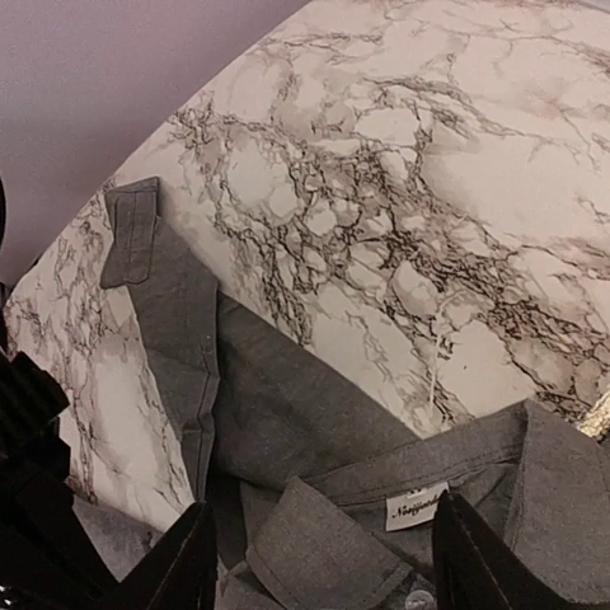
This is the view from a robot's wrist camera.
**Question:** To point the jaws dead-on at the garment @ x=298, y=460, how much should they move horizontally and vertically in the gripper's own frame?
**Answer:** left: 1.0 centimeters, down: 9.7 centimeters

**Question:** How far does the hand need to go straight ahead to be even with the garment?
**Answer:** 11.3 centimeters

